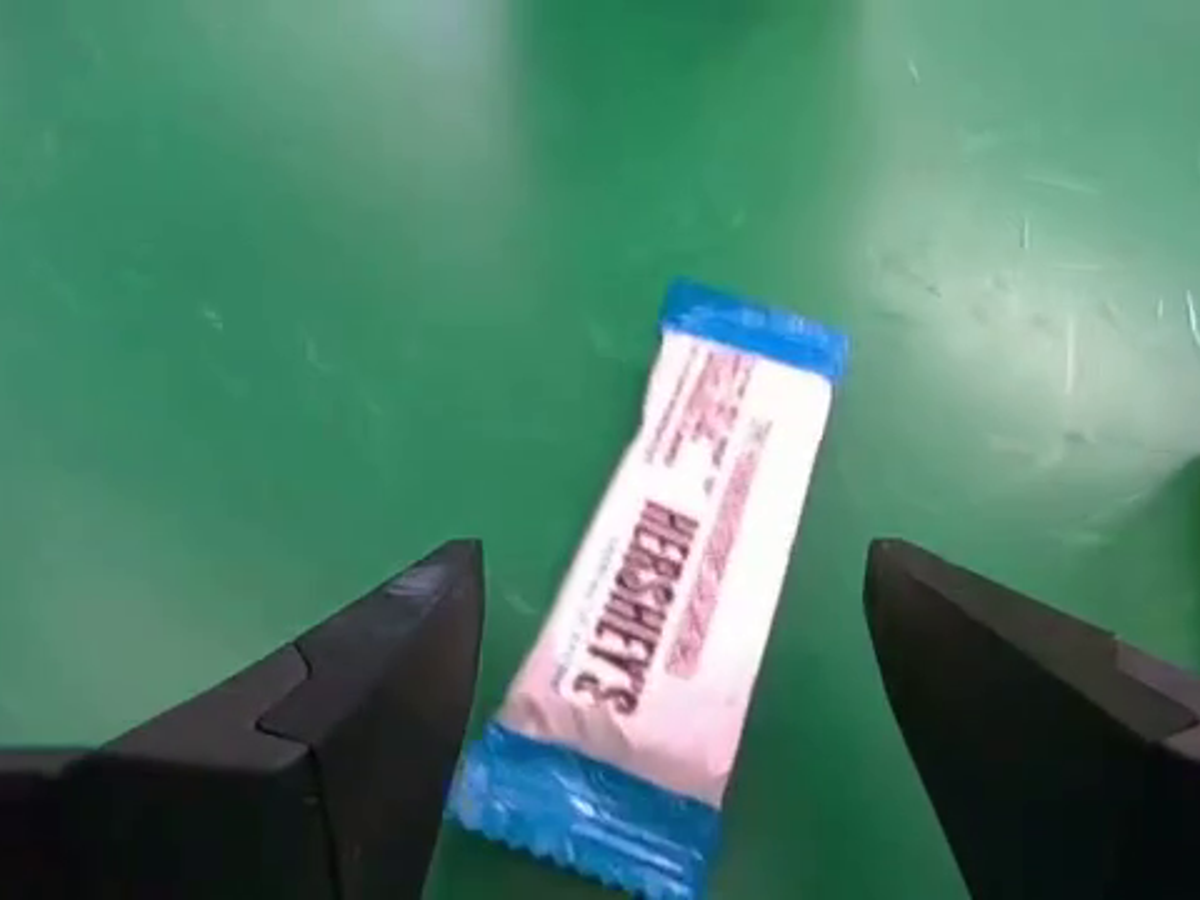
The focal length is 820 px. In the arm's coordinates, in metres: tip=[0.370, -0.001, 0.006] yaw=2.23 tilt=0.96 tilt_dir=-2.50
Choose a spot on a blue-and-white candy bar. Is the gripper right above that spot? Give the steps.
Blue-and-white candy bar: pixel (661, 588)
Going straight down, the gripper lands at: (689, 617)
Error right in the picture ~ -0.004 m
Error up in the picture ~ 0.004 m
Picture right, in the arm's axes = (cos(yaw), sin(yaw)) = (cos(2.23), sin(2.23)) = (-0.612, 0.790)
Picture up, in the arm's axes = (-sin(yaw), cos(yaw)) = (-0.790, -0.612)
Move = error right * picture right + error up * picture up = -0.004 * (-0.612, 0.790) + 0.004 * (-0.790, -0.612) = (-0.001, -0.006) m
Goal = tip + move = (0.370, -0.001) + (-0.001, -0.006) = (0.369, -0.007) m
Distance to move = sqrt((-0.001)**2 + (-0.006)**2) = 0.006 m
Lined up (within 0.02 m)? 0.006 < 0.02, so yes
